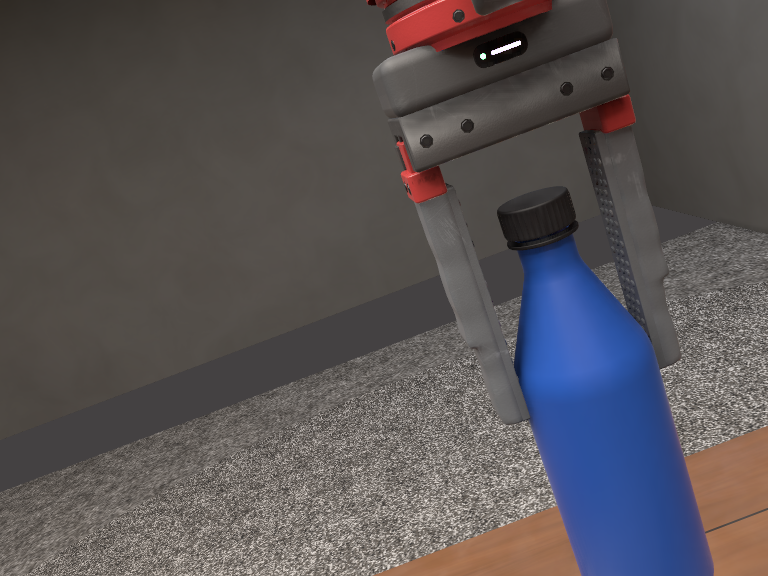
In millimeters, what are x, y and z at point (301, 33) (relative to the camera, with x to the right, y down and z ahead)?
(-509, -1569, 4290)

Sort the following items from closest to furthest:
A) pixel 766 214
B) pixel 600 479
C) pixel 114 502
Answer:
pixel 600 479 → pixel 114 502 → pixel 766 214

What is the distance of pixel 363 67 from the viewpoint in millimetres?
4372

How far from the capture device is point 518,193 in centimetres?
465.4

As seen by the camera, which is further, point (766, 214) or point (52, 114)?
point (52, 114)

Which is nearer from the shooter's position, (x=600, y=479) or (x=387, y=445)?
(x=600, y=479)

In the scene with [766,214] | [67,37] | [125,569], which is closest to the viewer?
[125,569]

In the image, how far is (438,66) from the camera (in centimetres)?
23.5

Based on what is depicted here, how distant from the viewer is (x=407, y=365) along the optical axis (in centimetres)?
340.2

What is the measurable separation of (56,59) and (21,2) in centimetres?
35.9

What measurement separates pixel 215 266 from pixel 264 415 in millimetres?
1462

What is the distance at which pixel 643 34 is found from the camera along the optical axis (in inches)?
150.29

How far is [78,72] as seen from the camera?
4.219 m

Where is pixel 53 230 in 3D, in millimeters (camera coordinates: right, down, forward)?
(-2100, -365, 4420)

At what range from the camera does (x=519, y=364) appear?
0.278 m

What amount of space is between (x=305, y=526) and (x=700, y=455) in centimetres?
187.4

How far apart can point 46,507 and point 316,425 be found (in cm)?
139.1

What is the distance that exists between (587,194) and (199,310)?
2719 millimetres

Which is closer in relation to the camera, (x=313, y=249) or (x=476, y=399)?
(x=476, y=399)

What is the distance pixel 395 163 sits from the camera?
4.530 metres

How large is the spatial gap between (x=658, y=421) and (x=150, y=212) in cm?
451.3

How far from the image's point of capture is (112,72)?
4.238 meters

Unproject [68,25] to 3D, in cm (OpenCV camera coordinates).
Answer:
(-188.4, -156.7, 415.4)
